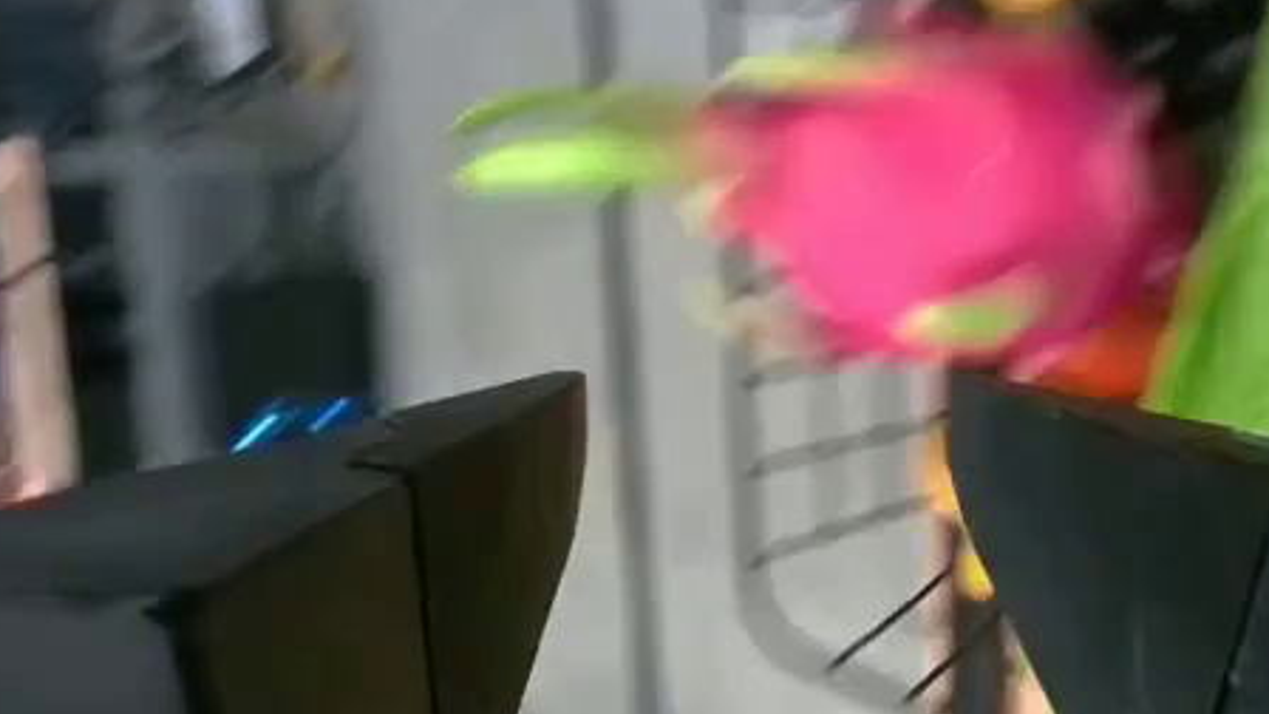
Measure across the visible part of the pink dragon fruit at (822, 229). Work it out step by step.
Actual size ≈ 8.0 cm
Edge pixels: (815, 337), (836, 54)
Size in the image = √((836 − 815)² + (337 − 54)²) = 284 px
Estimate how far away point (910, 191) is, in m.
0.24
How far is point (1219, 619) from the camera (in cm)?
6.5
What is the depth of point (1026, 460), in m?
0.09
